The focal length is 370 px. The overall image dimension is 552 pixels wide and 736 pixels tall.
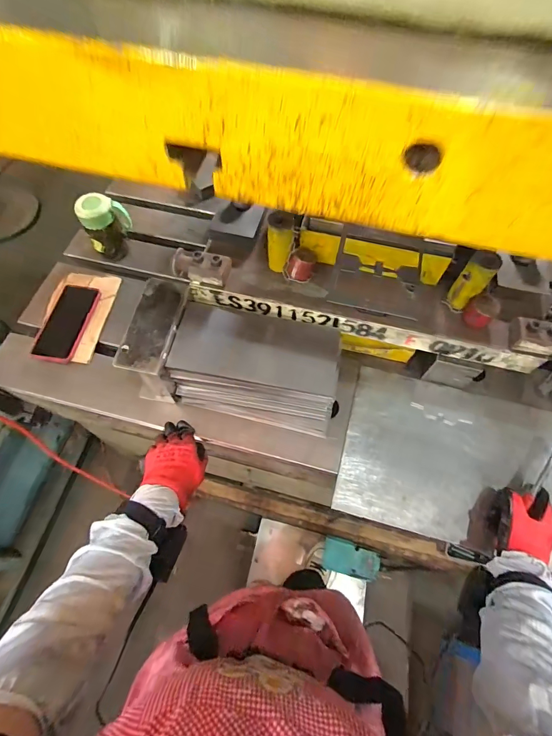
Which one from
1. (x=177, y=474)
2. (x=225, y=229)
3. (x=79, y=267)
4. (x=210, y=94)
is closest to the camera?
(x=210, y=94)

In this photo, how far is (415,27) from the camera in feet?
0.727

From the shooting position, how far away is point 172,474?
51.9 cm

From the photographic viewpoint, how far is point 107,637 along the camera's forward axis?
387mm

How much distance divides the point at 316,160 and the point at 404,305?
16.28 inches

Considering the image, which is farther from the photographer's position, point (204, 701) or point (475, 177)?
point (204, 701)

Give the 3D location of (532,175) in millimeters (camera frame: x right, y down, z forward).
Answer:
(147, -110, 208)

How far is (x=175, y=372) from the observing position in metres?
0.590

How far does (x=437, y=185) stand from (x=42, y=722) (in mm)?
458

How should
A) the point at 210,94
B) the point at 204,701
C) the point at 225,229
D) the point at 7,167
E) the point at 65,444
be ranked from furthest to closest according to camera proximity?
the point at 7,167
the point at 65,444
the point at 225,229
the point at 204,701
the point at 210,94

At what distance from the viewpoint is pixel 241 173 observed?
25.9 cm

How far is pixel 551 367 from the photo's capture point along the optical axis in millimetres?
684

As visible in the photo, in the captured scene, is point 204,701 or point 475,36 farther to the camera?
point 204,701

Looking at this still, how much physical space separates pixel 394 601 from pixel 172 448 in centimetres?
124.3

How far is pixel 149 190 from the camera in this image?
887 mm

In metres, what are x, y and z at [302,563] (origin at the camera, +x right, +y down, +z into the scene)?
(0.093, 0.676, 1.300)

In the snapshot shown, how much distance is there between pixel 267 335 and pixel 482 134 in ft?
1.479

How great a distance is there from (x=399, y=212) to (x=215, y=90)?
0.139 metres

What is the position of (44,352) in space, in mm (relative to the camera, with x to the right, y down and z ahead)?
(-442, -32, 714)

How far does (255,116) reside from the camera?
222 mm

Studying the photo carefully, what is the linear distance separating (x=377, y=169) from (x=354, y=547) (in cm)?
122.3

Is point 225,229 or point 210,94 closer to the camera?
point 210,94

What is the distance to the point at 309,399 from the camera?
0.633 m
